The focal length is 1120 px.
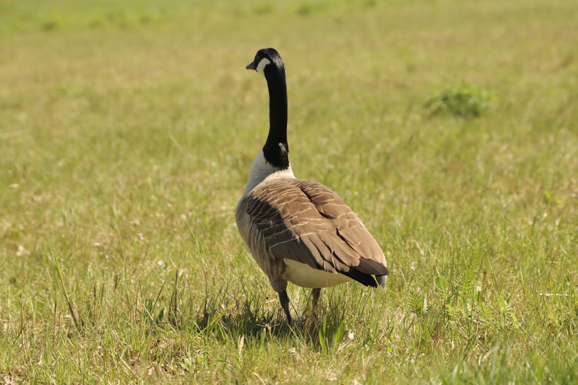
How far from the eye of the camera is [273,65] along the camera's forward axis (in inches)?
346

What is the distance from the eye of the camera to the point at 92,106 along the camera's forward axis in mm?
24234

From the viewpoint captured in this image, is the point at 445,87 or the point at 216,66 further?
the point at 216,66

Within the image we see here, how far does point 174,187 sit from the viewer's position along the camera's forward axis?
13516 millimetres

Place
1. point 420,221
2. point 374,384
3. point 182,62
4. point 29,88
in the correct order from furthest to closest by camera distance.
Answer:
point 182,62 → point 29,88 → point 420,221 → point 374,384

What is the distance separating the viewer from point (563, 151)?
15.0 meters

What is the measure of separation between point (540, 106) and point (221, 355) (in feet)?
46.9

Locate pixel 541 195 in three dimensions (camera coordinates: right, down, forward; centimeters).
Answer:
(278, 3, 1231)

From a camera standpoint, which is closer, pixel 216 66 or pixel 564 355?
pixel 564 355

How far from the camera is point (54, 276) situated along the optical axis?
30.9 ft

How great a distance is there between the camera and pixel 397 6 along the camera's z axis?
6022 cm

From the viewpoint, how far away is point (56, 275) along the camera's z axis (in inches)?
372

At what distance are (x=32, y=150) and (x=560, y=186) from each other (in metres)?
8.64

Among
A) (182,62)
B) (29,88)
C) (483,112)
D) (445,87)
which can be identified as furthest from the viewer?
(182,62)

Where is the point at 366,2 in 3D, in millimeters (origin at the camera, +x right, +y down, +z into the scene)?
(4356, -10660, 62844)

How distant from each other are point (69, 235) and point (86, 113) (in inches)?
487

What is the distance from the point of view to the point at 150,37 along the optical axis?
48.0 meters

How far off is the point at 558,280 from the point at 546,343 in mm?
1853

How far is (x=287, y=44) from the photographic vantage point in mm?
39062

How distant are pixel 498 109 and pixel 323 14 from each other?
3876cm

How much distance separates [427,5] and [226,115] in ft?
137

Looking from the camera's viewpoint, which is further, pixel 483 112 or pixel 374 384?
pixel 483 112

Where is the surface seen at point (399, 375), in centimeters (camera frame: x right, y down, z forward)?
(55, 91, 558)
